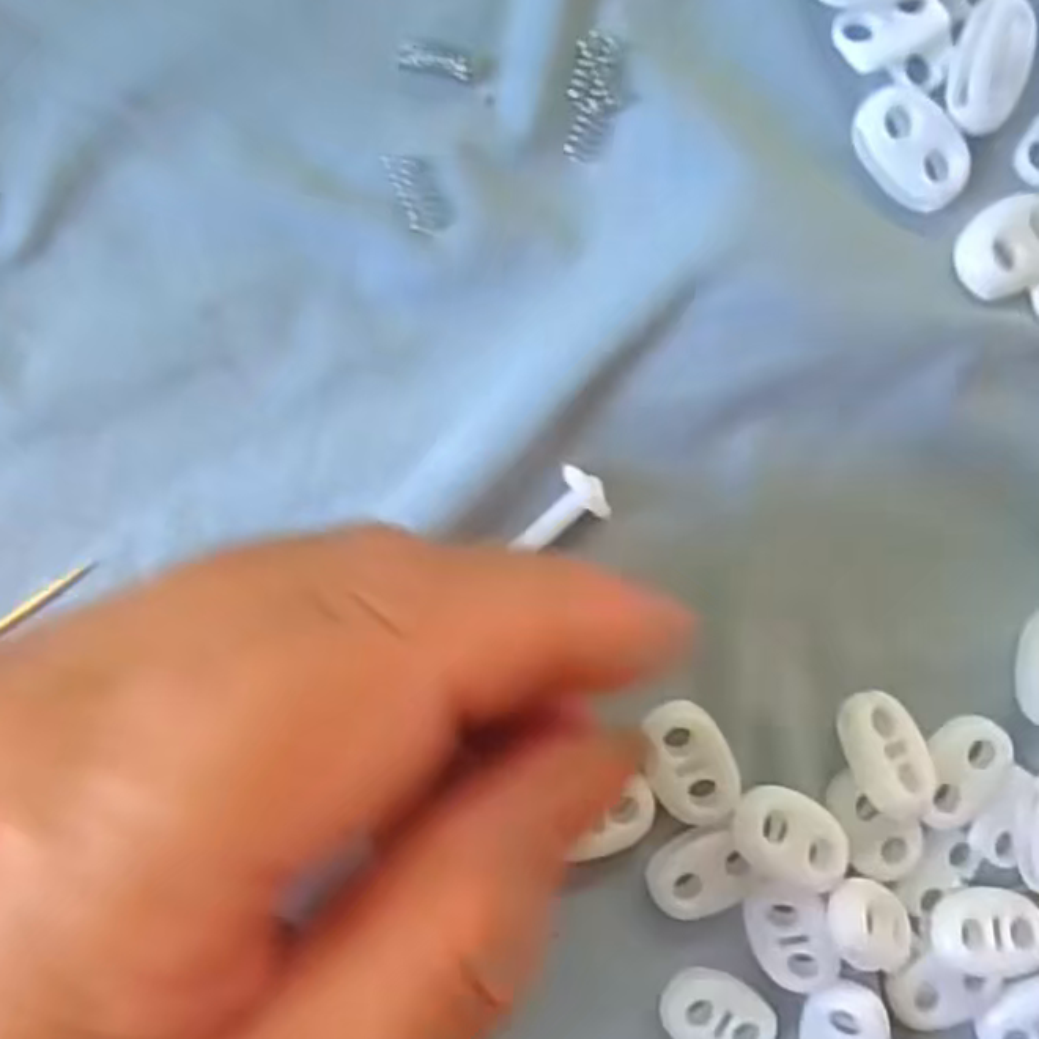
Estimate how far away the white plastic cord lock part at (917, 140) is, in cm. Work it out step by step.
Opposite edges: (866, 97), (952, 201)
Real size ≈ 2.3 cm
Size in the image = √((952 - 866)² + (201 - 97)²) = 135 px
Focal length ≈ 980 px
Distance from the camera = focal length × real size / size in the image = 980 × 2.3 / 135 = 16.7 cm
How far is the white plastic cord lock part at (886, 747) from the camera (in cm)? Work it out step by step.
Opposite edges: (861, 691), (913, 819)
Real size ≈ 2.5 cm
Size in the image = √((913 - 861)² + (819 - 691)²) = 138 px
Distance from the camera = focal length × real size / size in the image = 980 × 2.5 / 138 = 17.8 cm
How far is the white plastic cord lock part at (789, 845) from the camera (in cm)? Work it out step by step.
Opposite edges: (732, 838), (847, 838)
Real size ≈ 2.0 cm
Size in the image = 847 - 732 = 115 px
Distance from the camera = focal length × real size / size in the image = 980 × 2.0 / 115 = 17.0 cm
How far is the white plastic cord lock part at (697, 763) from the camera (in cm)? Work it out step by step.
Opposite edges: (689, 701), (690, 826)
Real size ≈ 2.2 cm
Size in the image = √((690 - 689)² + (826 - 701)²) = 125 px
Distance from the camera = focal length × real size / size in the image = 980 × 2.2 / 125 = 17.2 cm
